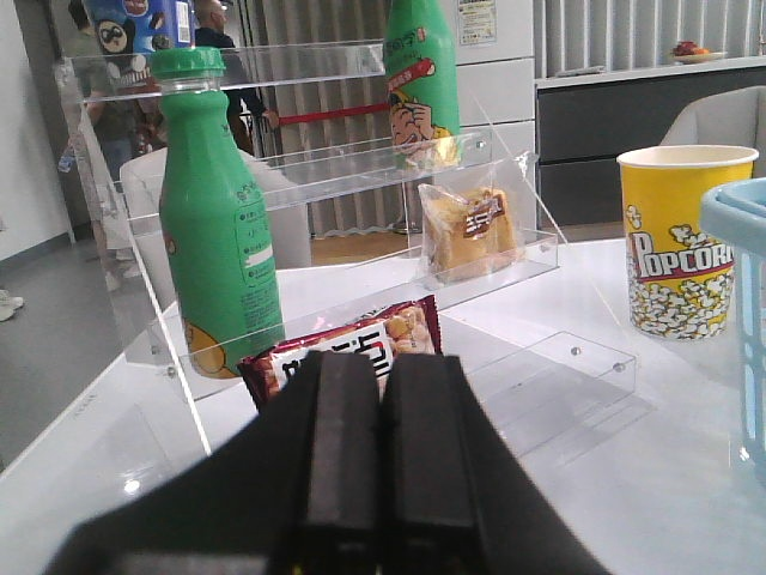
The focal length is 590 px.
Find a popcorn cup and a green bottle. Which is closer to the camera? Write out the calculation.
Popcorn cup: at (676, 241), depth ≈ 54.7 cm
Green bottle: at (216, 216), depth ≈ 35.5 cm
Compare the depths: 35.5 < 54.7
Closer to the camera: green bottle
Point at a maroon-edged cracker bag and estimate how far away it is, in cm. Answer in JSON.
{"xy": [360, 340], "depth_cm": 37.7}
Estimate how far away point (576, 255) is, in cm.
87.0
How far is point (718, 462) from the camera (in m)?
0.409
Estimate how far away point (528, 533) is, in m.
0.069
